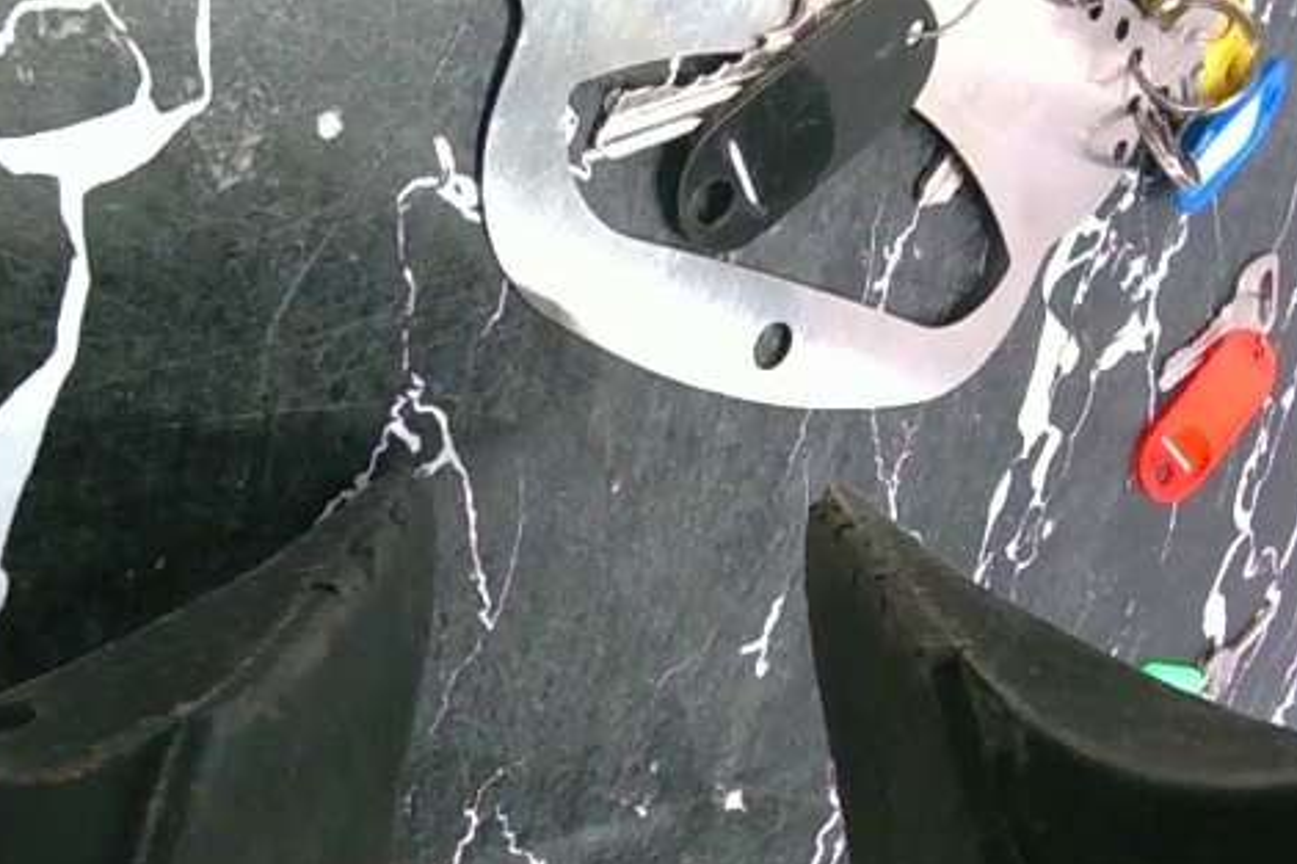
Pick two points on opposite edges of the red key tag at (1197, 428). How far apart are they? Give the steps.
Physical size: about 4.9 cm
Endpoints: (1147, 493), (1266, 341)
Apparent size = sqrt((1266 - 1147)^2 + (493 - 341)^2) = 193 px
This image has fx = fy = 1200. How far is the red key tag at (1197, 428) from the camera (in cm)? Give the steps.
Depth = focal length * physical size / apparent size = 1200 * 4.9 / 193 = 30.5 cm
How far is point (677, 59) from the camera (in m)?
0.15
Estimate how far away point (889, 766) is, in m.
0.10
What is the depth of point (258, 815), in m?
0.08
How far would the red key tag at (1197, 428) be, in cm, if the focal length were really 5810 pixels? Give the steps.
Depth = focal length * physical size / apparent size = 5810 * 4.9 / 193 = 147.5 cm
